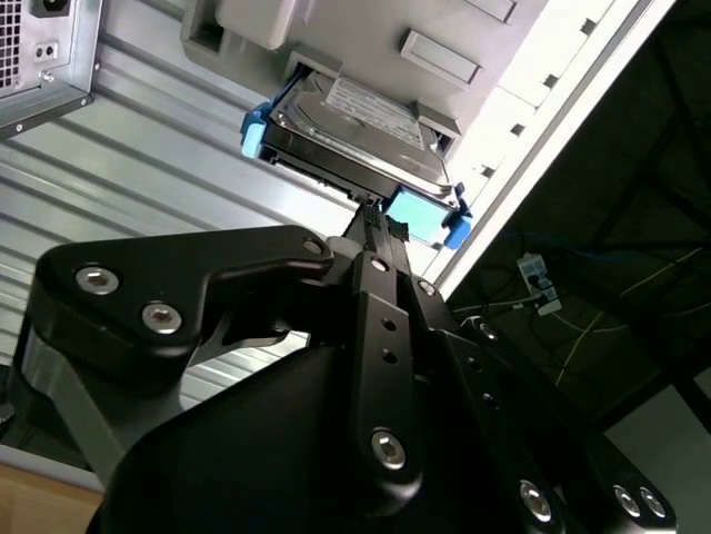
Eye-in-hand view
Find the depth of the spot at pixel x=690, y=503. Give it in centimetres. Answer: 137.6
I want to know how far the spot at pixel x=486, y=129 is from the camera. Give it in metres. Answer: 0.344
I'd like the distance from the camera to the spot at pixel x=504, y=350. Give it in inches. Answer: 4.5
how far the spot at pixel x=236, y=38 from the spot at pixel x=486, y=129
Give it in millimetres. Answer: 194
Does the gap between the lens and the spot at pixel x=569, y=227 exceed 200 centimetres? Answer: no
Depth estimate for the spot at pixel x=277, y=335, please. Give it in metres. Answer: 0.108
